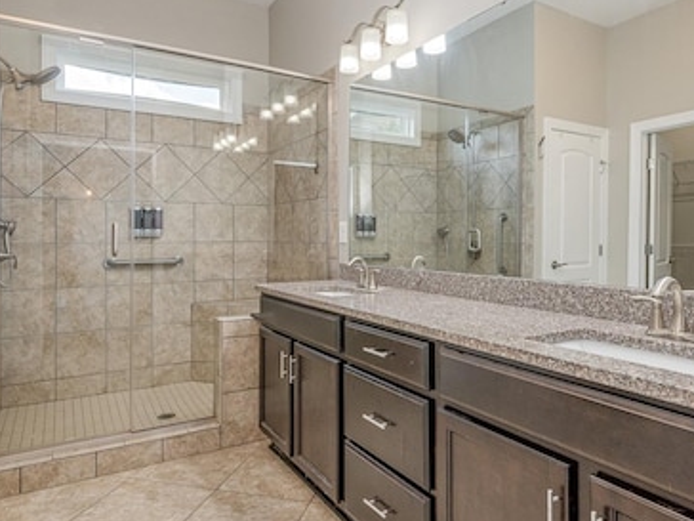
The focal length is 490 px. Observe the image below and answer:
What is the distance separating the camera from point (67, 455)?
233cm

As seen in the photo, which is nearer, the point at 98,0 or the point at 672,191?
the point at 672,191

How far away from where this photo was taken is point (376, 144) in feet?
8.98

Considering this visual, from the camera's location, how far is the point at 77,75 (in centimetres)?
290

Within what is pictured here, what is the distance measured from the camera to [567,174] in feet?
5.64

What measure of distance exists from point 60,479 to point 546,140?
8.28 ft

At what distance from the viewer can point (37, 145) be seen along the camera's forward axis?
9.70 feet

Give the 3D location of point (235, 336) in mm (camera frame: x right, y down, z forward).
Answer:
(-596, 404, 2684)

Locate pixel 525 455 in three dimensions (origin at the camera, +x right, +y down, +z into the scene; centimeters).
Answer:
(40, 44, 113)

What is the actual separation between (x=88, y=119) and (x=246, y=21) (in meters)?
1.56

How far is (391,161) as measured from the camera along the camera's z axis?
267 cm

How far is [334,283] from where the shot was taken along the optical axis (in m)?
2.80

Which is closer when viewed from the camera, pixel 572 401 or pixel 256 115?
pixel 572 401

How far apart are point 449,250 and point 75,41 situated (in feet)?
7.32

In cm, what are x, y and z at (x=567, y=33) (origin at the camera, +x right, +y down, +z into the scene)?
(78, -80, 171)

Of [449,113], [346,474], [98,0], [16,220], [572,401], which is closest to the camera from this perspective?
[572,401]

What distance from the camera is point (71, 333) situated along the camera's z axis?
10.3 feet

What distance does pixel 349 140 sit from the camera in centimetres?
289

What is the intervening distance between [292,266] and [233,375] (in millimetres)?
968

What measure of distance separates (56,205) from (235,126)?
1.24 m

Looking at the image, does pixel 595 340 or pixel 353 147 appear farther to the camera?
pixel 353 147

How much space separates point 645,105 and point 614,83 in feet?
0.43

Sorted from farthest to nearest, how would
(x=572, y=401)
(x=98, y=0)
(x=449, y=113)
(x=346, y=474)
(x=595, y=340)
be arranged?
(x=98, y=0), (x=449, y=113), (x=346, y=474), (x=595, y=340), (x=572, y=401)
